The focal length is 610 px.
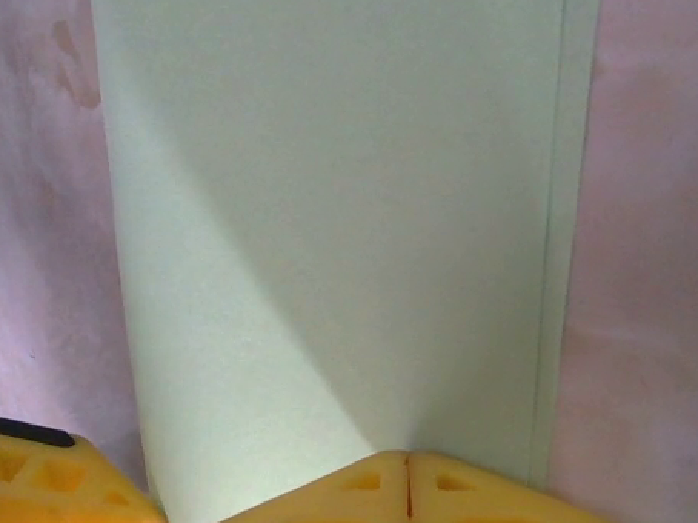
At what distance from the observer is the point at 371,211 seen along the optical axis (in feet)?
0.286

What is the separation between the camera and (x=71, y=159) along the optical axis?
162 mm

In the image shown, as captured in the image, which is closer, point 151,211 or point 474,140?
point 474,140

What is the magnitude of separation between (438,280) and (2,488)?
11.2 centimetres

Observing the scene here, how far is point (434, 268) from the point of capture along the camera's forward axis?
8.1 cm

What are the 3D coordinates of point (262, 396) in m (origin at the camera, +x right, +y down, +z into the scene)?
(-0.017, 0.026, 0.119)

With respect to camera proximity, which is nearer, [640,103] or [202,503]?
[640,103]

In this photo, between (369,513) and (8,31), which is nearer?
(369,513)

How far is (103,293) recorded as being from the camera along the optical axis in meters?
0.166

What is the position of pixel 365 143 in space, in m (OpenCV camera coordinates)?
(0.002, -0.017, 0.085)

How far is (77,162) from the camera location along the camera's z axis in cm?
15.9

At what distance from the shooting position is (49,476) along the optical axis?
14.7 cm

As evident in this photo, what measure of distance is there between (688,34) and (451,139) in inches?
1.14

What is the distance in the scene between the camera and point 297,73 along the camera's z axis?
92mm

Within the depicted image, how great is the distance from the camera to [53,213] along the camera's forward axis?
0.587 ft

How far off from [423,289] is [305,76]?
0.120 ft

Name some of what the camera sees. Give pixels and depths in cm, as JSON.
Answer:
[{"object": "paper", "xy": [328, 156], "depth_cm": 9.1}]

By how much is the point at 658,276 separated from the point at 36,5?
15.9 centimetres
